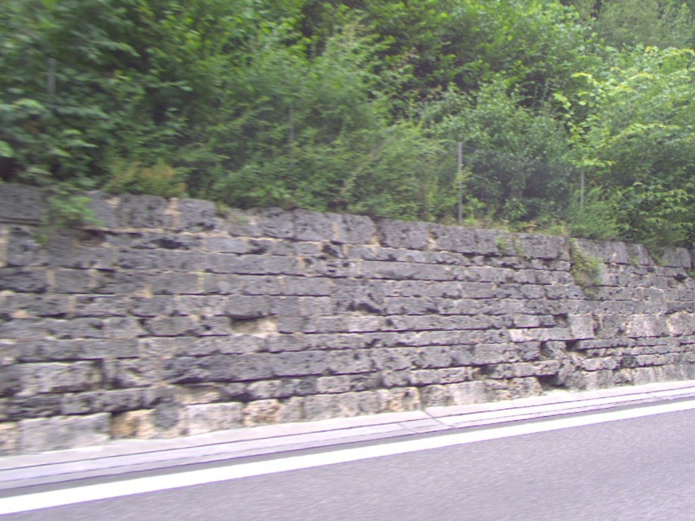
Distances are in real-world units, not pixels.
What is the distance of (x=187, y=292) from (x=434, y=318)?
10.0 feet

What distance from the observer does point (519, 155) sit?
29.9 ft

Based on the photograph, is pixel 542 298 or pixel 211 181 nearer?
pixel 211 181

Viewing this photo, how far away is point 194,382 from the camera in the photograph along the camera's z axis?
564 cm

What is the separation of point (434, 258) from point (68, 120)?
439 cm

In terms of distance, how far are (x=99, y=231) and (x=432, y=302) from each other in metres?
3.90

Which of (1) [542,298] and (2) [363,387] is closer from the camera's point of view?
(2) [363,387]

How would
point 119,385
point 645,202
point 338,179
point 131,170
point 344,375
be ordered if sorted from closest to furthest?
point 119,385, point 131,170, point 344,375, point 338,179, point 645,202

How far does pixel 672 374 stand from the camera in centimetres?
941

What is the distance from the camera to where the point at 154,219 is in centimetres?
581

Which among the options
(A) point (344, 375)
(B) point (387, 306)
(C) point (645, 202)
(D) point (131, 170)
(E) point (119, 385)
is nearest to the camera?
(E) point (119, 385)

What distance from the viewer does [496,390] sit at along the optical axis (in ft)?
24.3

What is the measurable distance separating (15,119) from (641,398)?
8.02 metres

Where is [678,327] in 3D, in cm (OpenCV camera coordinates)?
(577, 111, 992)

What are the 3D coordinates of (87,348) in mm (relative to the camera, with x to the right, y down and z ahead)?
(-2321, 761, 5222)

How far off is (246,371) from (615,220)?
709cm

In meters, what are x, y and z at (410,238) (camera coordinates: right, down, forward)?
(0.81, -0.27, 7.43)

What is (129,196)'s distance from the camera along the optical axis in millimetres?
5782

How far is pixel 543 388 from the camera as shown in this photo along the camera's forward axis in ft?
25.9

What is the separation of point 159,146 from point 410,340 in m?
3.53

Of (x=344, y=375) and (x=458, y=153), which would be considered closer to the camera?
(x=344, y=375)

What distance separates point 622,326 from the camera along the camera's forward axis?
29.9 feet

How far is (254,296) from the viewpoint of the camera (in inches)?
243
